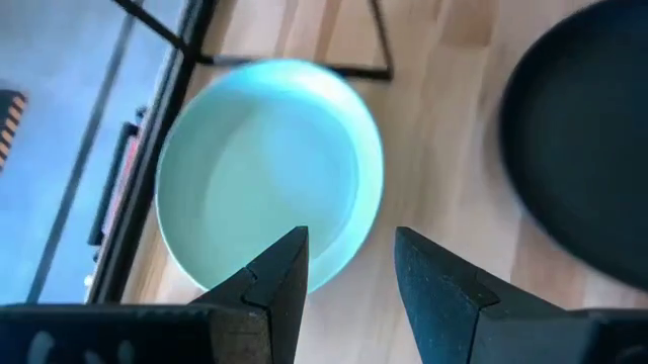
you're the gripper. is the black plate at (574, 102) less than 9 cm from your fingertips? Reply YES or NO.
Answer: NO
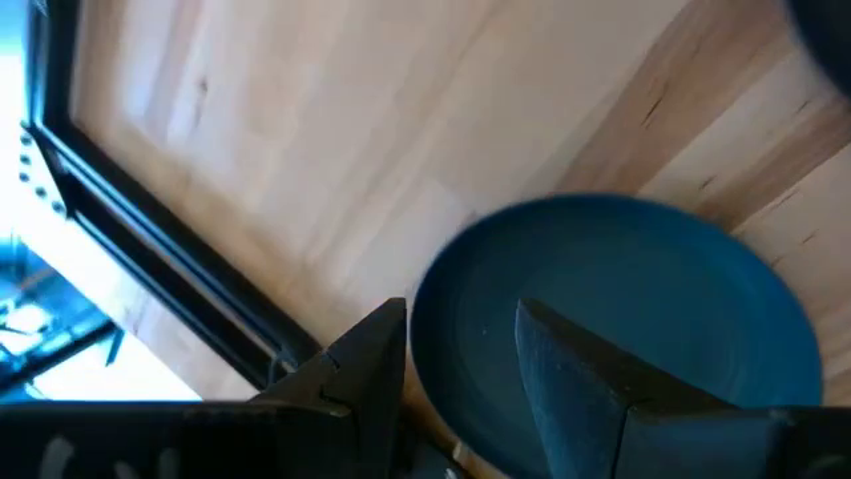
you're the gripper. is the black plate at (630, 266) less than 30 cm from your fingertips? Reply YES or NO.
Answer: YES
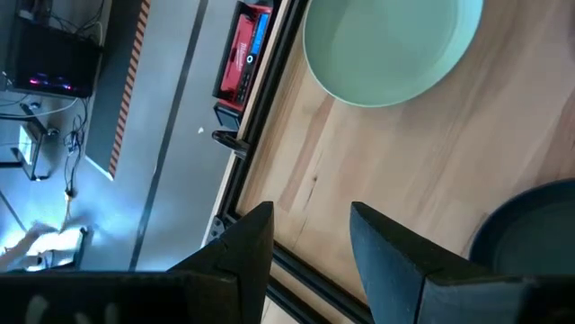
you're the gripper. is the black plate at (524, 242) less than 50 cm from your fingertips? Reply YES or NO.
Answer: YES
